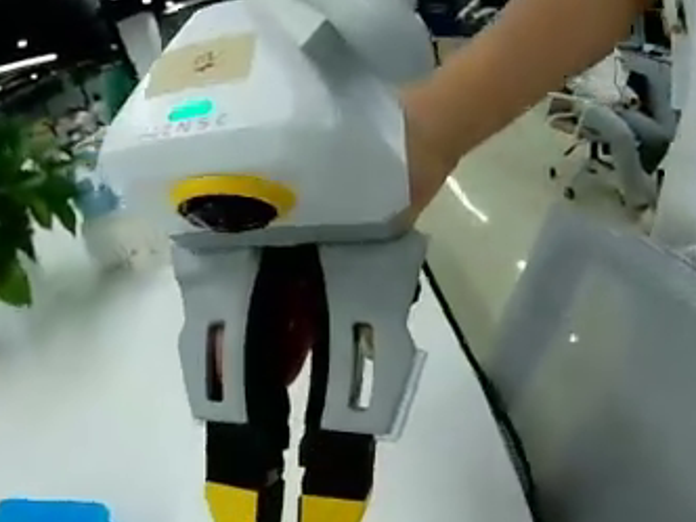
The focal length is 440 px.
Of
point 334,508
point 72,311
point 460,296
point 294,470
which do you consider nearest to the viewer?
point 334,508

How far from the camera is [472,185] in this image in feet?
8.623

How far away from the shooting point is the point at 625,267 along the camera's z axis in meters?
0.248

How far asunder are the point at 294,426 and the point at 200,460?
0.085 m

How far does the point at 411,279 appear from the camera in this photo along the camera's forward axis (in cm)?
12.8

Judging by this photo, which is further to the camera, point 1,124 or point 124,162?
point 1,124

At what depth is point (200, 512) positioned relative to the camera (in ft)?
0.921

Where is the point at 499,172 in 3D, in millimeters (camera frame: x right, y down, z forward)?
(995, -584, 2740)

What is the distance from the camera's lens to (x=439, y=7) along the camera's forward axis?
15.915 feet

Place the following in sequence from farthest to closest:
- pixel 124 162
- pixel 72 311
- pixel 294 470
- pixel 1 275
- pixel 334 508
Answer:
pixel 72 311 → pixel 1 275 → pixel 294 470 → pixel 334 508 → pixel 124 162

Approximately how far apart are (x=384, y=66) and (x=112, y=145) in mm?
59

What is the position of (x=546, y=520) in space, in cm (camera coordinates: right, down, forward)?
(14.4, 17.1, 24.5)

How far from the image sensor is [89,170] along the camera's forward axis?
608 mm

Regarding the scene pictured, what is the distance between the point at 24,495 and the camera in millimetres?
296

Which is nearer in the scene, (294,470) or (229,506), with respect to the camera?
(229,506)

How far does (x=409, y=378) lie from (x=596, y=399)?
20.3 centimetres

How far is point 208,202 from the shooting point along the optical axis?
86 millimetres

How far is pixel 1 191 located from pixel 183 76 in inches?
21.76

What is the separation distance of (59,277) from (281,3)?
817 mm

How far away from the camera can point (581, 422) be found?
0.848 ft

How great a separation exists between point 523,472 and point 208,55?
1.036 feet

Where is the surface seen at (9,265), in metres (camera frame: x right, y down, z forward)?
(-0.448, -0.008, 0.467)

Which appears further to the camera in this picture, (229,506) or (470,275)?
(470,275)
